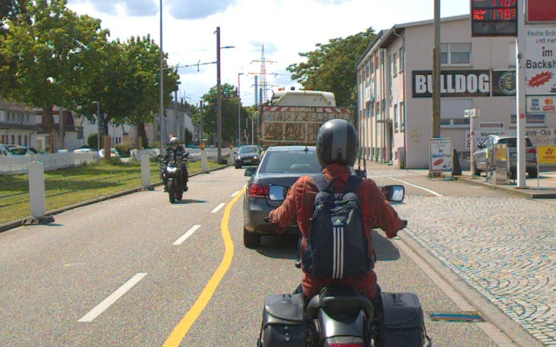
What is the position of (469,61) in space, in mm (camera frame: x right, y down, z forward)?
(10500, -5837, 49206)

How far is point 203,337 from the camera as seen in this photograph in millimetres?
7444

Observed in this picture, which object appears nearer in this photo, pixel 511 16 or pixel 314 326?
pixel 314 326

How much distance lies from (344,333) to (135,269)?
23.3 feet

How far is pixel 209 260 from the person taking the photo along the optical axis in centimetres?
1228

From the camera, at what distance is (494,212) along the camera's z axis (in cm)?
1835

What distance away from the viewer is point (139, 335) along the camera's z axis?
7473mm

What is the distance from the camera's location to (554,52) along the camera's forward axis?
25278 mm

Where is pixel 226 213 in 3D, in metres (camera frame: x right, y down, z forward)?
(-1.11, 0.82, 19.74)

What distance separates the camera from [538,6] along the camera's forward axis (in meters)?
25.2

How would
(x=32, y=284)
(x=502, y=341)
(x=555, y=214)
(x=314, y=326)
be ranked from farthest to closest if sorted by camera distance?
(x=555, y=214) > (x=32, y=284) > (x=502, y=341) > (x=314, y=326)

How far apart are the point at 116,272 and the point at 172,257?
4.33 ft

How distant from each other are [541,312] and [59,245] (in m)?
8.61

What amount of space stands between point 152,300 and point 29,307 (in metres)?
1.17

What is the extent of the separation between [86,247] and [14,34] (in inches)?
1729

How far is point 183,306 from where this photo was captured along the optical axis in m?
8.75

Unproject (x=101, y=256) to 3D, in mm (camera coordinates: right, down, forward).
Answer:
(-2455, 1102, 12836)

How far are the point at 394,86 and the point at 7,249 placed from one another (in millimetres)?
42512

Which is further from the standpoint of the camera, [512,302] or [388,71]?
[388,71]

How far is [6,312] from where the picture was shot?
28.4ft

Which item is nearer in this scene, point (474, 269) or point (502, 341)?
point (502, 341)

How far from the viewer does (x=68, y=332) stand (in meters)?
7.63

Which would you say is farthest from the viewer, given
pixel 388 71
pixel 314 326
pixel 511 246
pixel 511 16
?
pixel 388 71
